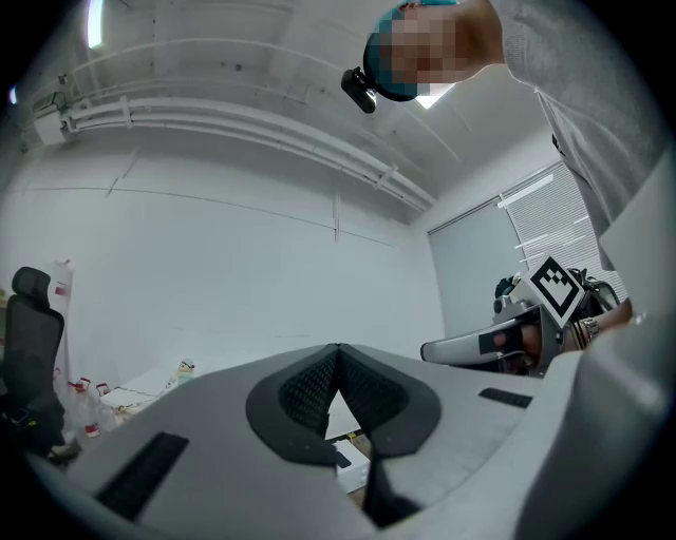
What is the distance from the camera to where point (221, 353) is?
2.876 ft

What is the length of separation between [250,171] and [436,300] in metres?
2.52

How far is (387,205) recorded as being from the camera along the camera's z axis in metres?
2.19

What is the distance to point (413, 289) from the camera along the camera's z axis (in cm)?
191.9

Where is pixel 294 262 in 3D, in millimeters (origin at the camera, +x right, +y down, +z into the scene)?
(-363, -56, 1323)

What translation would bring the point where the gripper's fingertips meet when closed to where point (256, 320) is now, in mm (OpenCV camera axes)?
(-598, 323, 951)

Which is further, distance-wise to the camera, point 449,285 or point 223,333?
point 449,285

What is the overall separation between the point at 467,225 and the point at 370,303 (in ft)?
4.62

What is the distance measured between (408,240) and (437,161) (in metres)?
1.28

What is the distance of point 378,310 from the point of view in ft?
5.16

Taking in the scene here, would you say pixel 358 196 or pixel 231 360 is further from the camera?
pixel 358 196

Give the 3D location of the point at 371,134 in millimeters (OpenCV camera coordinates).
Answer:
(417, -1643, 1582)

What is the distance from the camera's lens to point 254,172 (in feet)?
4.54

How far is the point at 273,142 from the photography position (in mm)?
1169

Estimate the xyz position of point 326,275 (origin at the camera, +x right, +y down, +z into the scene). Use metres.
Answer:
(-0.091, 0.064, 1.423)

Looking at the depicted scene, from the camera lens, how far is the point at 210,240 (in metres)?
1.04

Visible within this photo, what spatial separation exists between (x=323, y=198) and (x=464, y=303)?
1911 millimetres

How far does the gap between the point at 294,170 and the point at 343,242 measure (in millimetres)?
1022

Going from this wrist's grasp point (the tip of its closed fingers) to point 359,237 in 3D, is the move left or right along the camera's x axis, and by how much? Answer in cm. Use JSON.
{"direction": "right", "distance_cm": 24.2}

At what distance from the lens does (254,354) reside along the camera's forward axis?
0.98 metres

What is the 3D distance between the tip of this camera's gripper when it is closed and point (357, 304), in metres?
1.41

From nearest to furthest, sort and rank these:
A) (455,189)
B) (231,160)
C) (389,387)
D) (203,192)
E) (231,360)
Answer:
(389,387)
(231,360)
(203,192)
(231,160)
(455,189)

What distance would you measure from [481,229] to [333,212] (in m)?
1.62

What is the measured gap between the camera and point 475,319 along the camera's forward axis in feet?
4.18

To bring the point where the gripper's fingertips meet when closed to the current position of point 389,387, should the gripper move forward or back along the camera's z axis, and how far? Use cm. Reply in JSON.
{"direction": "back", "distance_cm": 4.7}

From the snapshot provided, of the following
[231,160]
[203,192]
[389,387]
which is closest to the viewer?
[389,387]
